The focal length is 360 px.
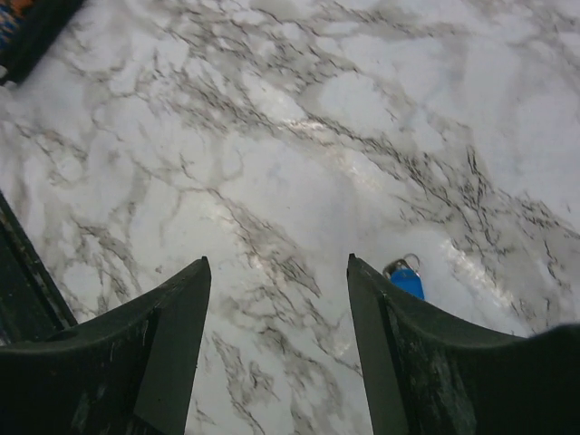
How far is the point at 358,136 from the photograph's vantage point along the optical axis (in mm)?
280

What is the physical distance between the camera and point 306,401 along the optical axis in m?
0.272

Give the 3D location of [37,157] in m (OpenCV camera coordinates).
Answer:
(-0.289, -0.071, 0.399)

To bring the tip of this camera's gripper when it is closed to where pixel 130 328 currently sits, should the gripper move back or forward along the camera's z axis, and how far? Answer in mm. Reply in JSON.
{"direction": "back", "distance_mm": 68}

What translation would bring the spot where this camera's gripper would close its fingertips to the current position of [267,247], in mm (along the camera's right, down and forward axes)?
(-14, 4, 147)

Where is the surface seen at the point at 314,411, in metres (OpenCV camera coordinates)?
(0.016, 0.147, 0.269)

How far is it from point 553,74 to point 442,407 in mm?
269

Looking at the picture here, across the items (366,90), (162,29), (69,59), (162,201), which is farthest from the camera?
(69,59)

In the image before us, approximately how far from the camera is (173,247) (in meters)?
0.326

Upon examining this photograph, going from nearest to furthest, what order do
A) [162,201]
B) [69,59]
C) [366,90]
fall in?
[366,90]
[162,201]
[69,59]

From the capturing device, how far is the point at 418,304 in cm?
9.4

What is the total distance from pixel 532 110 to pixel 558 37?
0.172ft

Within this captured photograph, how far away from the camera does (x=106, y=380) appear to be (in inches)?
2.65

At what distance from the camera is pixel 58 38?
1.340 ft

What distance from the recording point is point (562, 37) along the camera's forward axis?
0.241 metres

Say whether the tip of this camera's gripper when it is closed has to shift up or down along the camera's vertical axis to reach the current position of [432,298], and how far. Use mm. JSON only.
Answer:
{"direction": "down", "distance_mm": 36}

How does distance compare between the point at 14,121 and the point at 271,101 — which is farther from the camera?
the point at 14,121

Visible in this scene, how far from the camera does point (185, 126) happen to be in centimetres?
33.6

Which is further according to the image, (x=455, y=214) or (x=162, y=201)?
(x=162, y=201)

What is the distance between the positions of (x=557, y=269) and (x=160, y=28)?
40.3 centimetres

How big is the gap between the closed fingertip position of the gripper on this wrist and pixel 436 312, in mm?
73

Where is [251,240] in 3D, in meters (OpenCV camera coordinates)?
(-0.035, 0.018, 0.301)

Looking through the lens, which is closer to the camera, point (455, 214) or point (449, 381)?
point (449, 381)

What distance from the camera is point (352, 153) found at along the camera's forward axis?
28.0 centimetres

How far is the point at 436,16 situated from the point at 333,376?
11.23 inches

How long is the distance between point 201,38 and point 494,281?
32.8 centimetres

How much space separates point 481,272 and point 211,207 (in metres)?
0.220
